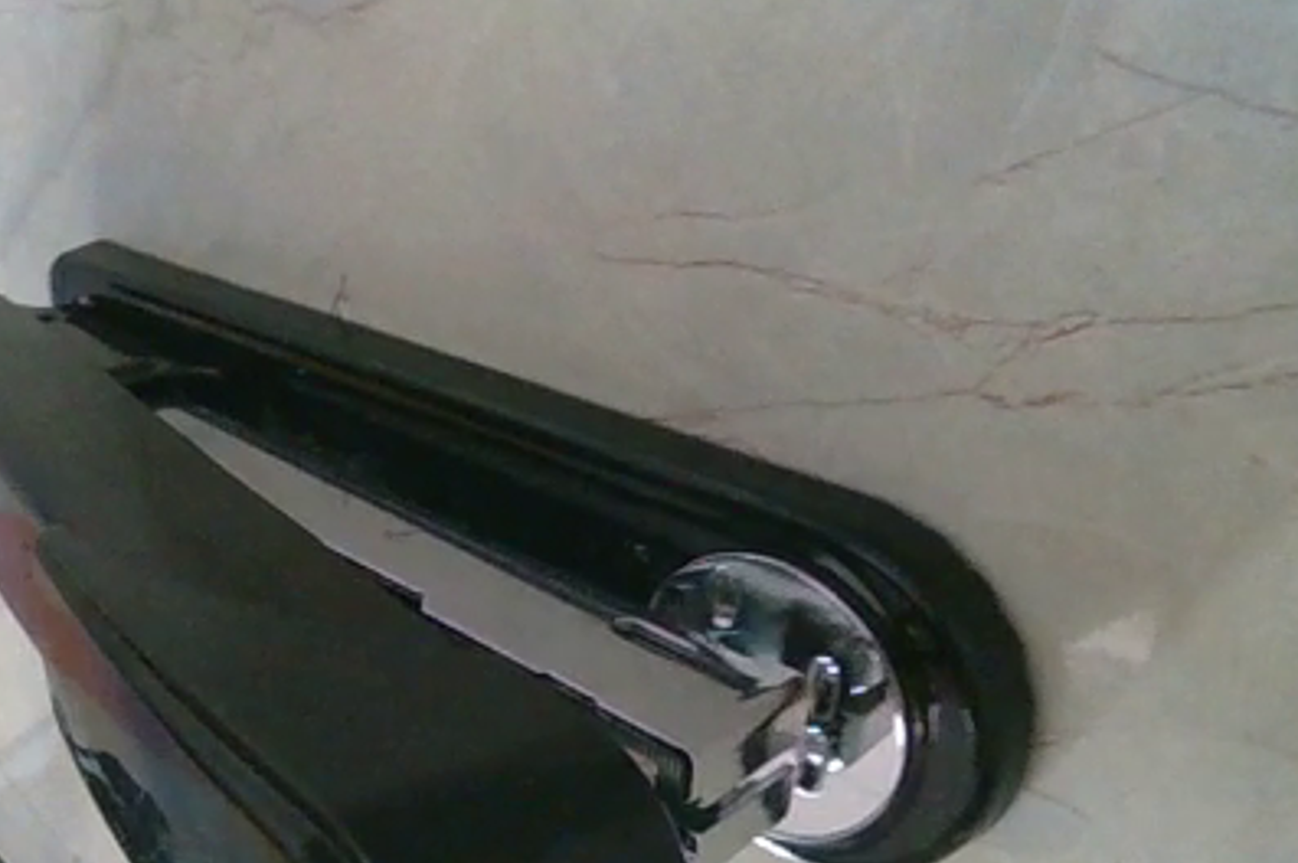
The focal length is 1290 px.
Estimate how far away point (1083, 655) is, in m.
0.105
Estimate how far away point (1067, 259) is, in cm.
9.5
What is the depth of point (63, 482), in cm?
12.8
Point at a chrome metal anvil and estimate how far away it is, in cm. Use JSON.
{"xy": [809, 730], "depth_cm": 11.6}
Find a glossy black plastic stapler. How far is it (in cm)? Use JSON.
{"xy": [338, 766], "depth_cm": 8.6}
